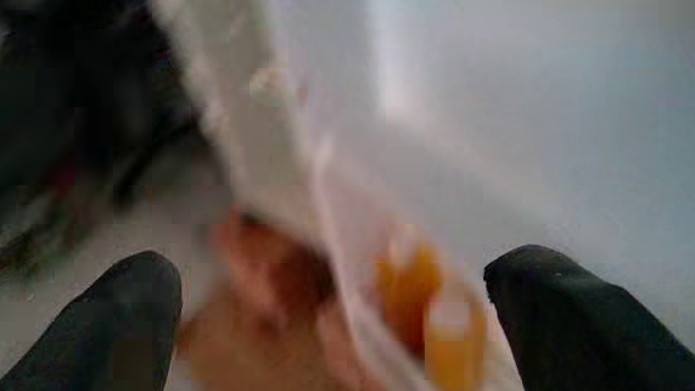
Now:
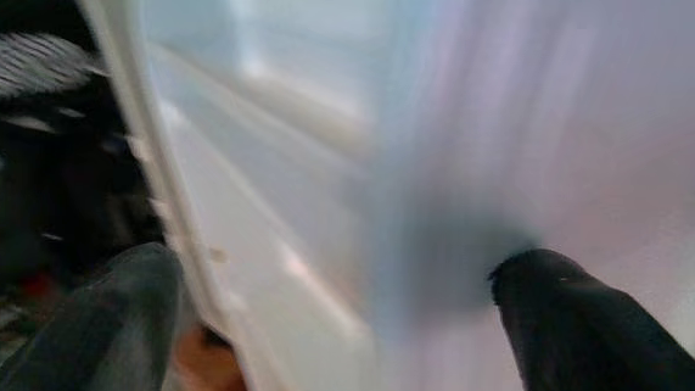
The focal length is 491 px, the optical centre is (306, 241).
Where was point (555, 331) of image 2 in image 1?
on the gripper
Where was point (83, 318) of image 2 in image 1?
on the gripper
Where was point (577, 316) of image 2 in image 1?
on the gripper
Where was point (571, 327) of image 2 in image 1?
on the gripper
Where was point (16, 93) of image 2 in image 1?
out of view
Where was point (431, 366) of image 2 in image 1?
out of view
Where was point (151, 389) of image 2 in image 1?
on the gripper
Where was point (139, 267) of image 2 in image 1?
on the gripper
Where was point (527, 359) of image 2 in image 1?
on the gripper
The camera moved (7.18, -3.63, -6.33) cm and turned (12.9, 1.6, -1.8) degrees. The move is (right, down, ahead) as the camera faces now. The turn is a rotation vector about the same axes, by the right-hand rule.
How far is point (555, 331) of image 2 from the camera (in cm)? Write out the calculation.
In image 1: it moves with the camera, so can't triangulate
Depth ≈ 7.9 cm
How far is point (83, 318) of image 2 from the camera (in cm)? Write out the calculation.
In image 1: it moves with the camera, so can't triangulate
Depth ≈ 6.9 cm
